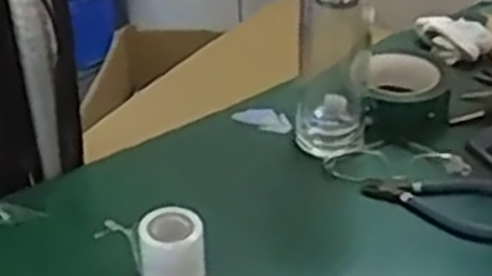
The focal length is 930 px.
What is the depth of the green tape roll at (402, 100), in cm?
93.0
